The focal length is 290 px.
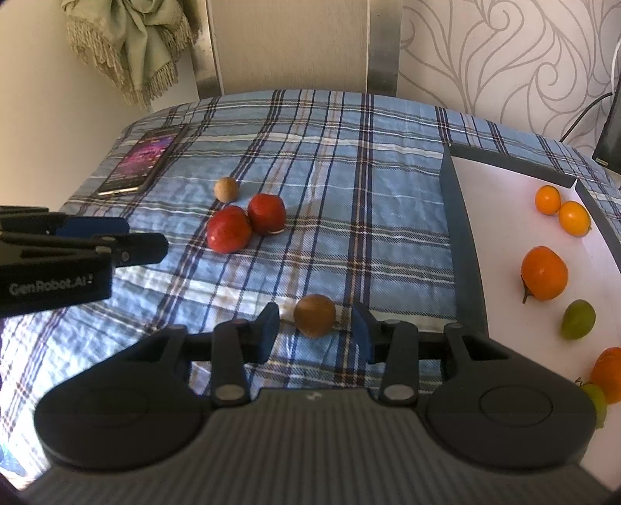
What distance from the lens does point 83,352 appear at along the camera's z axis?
141 mm

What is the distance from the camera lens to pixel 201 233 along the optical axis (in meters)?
0.226

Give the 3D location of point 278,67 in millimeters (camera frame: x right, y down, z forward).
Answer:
(-67, -311, 457)

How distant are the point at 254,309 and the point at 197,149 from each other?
247 mm

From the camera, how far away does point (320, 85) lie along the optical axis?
467 millimetres

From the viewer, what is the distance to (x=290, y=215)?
0.781 feet

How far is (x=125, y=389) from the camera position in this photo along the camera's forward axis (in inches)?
1.89

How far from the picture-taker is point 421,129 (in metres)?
0.343

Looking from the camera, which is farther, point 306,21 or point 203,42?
point 203,42

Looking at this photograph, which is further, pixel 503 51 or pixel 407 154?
pixel 503 51

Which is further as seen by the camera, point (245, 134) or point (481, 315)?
point (245, 134)

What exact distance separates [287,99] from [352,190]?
0.682ft

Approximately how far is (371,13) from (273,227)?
390 mm

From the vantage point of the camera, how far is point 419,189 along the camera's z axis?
0.846ft

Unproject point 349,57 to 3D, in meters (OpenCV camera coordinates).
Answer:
(0.059, -0.307, 0.419)

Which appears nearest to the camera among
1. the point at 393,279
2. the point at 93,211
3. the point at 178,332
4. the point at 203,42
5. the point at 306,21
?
the point at 178,332

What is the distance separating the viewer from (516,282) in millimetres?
174

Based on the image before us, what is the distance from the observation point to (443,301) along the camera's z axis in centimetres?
17.4

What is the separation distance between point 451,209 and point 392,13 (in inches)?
13.90

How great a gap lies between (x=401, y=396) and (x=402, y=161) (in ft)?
0.903

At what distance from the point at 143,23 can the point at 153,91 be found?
14.1 centimetres

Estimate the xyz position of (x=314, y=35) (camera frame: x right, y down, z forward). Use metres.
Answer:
(-0.002, -0.344, 0.401)

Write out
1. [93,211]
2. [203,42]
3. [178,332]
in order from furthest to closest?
[203,42], [93,211], [178,332]
